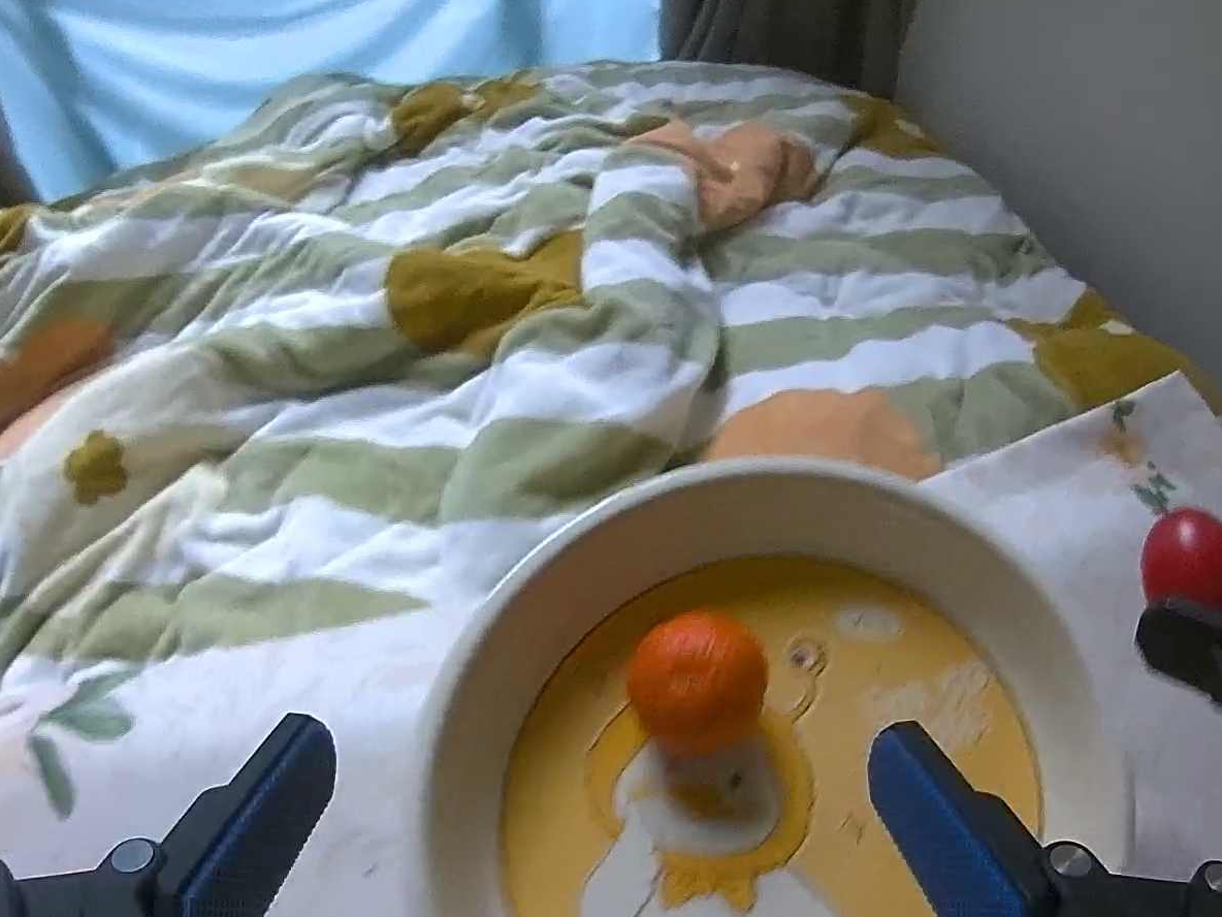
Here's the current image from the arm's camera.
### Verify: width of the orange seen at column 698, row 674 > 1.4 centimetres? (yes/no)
yes

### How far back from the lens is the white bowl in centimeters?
Approximately 16.1 centimetres.

